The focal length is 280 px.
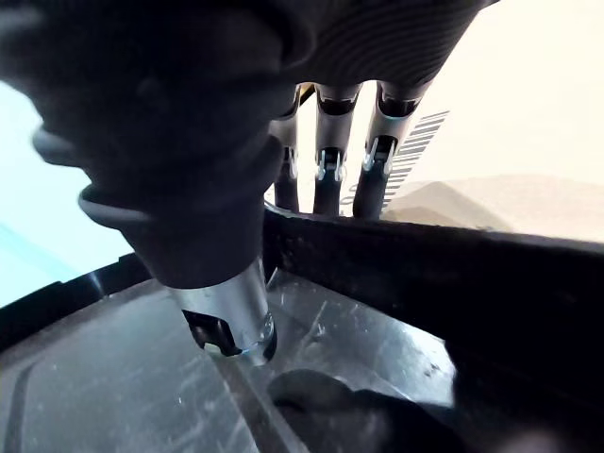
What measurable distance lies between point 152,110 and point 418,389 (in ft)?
0.283

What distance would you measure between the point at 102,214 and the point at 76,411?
0.382 feet

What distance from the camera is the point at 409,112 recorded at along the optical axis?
106 millimetres

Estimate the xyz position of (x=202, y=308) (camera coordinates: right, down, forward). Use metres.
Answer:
(-0.023, 0.018, 0.072)

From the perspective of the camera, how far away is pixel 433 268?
6.2 centimetres

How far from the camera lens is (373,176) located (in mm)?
129

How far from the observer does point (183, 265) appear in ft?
0.203

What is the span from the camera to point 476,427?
0.214 feet

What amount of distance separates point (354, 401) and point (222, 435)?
0.144ft

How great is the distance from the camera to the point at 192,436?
0.093 metres

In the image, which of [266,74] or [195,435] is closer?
[266,74]

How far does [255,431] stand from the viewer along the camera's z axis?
0.083m

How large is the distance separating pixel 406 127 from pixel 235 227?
0.089 meters

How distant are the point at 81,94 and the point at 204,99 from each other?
0.016 metres

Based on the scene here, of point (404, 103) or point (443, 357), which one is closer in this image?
point (443, 357)

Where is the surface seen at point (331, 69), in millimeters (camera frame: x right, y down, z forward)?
(9, -39, 67)

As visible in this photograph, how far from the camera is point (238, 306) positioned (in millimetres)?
75

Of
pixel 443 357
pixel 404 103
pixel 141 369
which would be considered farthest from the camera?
pixel 141 369

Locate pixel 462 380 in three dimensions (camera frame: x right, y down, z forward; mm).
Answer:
(41, 35, 70)

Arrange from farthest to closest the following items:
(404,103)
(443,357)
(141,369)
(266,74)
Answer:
(141,369), (404,103), (443,357), (266,74)

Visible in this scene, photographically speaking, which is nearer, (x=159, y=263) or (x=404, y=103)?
(x=159, y=263)

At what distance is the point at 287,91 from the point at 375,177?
0.271 ft

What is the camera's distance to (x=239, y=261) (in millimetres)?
67
